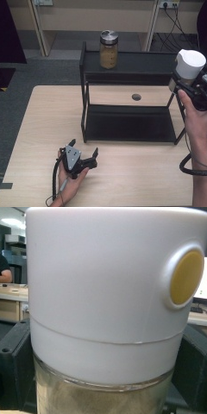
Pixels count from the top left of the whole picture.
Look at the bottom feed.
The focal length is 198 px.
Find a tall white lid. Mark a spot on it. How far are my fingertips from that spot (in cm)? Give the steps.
Where the fingertips would meet: pixel (96, 331), depth ≈ 11.2 cm
Tall white lid: pixel (115, 306), depth ≈ 5.4 cm
Forward = object depth − fingertip depth = 5.4 − 11.2 = -5.8 cm
Right of the fingertips ≈ 0.1 cm
Down from the fingertips ≈ -1.1 cm
Straight-line distance = √(forward² + right² + down²) = √((-5.8)² + 0.1² + (-1.1)²) = 5.9 cm
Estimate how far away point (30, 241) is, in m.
0.061
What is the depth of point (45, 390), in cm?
7.6
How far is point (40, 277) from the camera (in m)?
0.061
